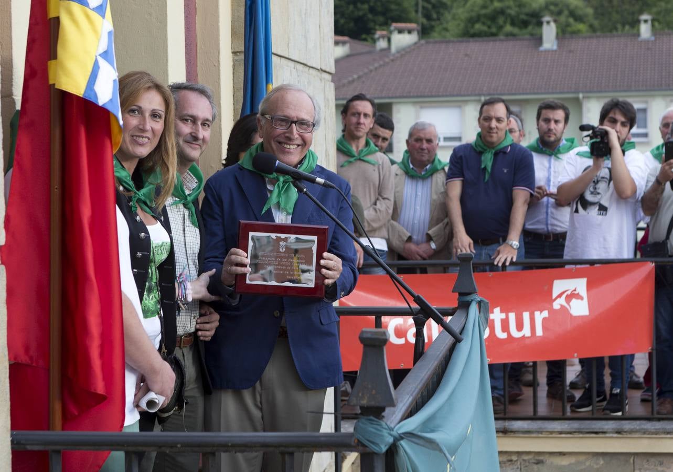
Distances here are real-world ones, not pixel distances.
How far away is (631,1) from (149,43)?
205ft

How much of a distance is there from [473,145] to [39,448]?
201 inches

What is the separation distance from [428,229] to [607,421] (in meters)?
1.99

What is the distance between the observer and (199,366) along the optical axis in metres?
3.68

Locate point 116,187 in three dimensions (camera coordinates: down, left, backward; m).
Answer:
(-0.16, 0.72, -3.02)

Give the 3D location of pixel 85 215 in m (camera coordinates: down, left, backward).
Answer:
(-0.06, 0.71, -2.62)

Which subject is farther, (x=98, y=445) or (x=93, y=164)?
(x=93, y=164)

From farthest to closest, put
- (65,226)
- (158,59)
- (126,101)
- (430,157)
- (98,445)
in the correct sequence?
(430,157)
(158,59)
(126,101)
(65,226)
(98,445)

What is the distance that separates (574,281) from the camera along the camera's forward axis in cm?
648

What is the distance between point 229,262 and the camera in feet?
11.1

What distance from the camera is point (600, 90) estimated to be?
3822 centimetres

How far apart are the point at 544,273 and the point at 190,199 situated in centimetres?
361

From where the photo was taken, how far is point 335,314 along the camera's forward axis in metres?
3.91

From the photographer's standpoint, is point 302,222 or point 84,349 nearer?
point 84,349

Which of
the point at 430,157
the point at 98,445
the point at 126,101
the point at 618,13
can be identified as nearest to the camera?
the point at 98,445

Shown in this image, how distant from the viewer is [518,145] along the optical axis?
684 centimetres

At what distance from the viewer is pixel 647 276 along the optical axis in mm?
6352

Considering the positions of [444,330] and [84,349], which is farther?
[444,330]

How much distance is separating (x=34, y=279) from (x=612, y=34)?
145 feet

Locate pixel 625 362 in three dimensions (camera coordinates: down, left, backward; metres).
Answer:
(0.88, -2.01, -6.41)

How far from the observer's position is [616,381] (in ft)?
21.9

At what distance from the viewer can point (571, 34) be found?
51250 mm

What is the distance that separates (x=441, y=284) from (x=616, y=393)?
1471 millimetres
